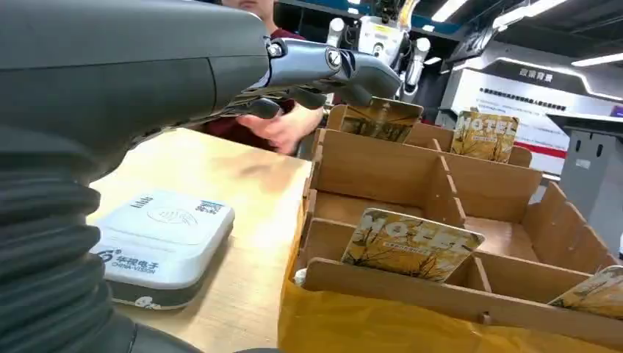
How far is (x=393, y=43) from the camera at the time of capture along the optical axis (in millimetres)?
1750

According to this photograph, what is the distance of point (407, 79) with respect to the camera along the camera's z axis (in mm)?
1851

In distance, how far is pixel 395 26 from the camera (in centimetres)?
175.3

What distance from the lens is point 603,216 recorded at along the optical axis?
104.7 cm
